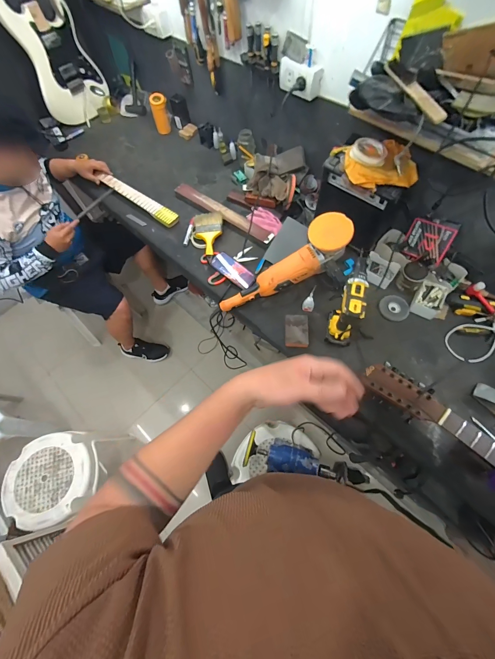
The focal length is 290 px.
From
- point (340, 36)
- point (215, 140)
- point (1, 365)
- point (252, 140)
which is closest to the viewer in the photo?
point (340, 36)

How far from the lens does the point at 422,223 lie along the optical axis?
903 mm

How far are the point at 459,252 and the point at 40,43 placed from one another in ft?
6.042

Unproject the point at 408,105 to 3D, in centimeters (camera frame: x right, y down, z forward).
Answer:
(34.8, -48.3, 62.1)

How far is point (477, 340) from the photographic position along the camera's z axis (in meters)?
0.858

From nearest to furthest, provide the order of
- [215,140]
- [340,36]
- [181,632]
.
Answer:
1. [181,632]
2. [340,36]
3. [215,140]

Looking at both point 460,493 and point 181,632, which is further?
point 460,493

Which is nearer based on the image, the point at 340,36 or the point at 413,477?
the point at 340,36

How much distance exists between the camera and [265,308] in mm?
965

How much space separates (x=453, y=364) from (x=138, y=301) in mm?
1707

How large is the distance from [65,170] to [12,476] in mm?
1254

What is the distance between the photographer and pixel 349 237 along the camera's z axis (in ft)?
2.722

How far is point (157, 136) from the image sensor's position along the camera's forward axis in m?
1.395

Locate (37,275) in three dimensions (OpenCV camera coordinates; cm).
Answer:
(-80.9, -20.7, 111.0)

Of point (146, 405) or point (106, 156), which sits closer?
point (106, 156)

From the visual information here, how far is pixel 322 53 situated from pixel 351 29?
0.098 meters

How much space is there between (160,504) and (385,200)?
0.904 metres

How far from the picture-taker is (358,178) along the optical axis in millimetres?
782

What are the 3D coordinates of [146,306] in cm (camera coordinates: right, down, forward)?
(-65.3, -14.9, 186.0)

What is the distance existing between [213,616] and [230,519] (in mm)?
79

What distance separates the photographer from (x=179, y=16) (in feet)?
3.595

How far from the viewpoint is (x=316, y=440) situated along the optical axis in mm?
1410

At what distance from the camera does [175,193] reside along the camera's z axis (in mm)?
1210
